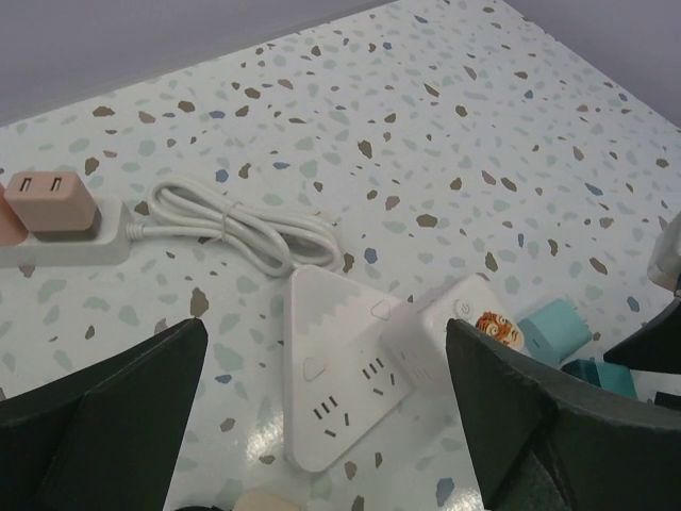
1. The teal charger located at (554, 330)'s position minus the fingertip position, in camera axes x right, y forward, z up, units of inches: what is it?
(6.8, 7.1, -1.3)
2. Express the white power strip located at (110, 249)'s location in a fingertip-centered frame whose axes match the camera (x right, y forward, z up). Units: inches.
(-6.7, 6.4, 1.2)
